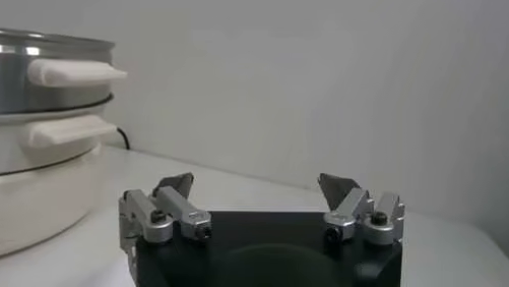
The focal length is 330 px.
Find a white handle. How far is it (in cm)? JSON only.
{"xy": [51, 72], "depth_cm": 29.6}
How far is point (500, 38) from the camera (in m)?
0.486
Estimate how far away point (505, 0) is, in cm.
48.0
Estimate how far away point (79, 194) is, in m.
0.389
